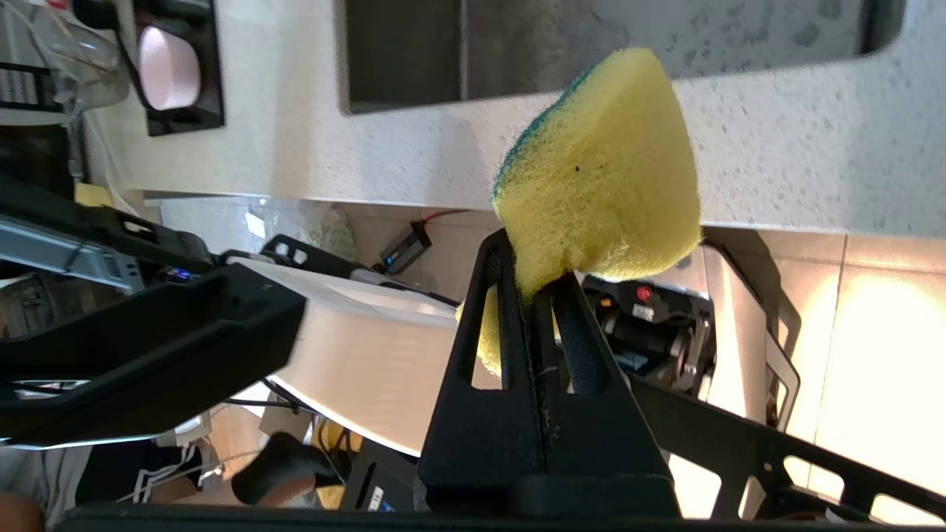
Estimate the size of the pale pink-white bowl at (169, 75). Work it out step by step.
True size ≈ 11.5 cm
Endpoints: (169, 33), (169, 108)
Apparent size = 108 - 33 = 75 px
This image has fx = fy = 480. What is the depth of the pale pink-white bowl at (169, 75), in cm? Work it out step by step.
Depth = focal length · true size / apparent size = 480 · 11.5 / 75 = 73.6 cm
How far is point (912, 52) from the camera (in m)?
0.261
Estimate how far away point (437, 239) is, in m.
1.788
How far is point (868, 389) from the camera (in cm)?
104.5
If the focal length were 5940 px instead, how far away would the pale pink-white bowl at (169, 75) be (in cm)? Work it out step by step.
Depth = focal length · true size / apparent size = 5940 · 11.5 / 75 = 910.8 cm
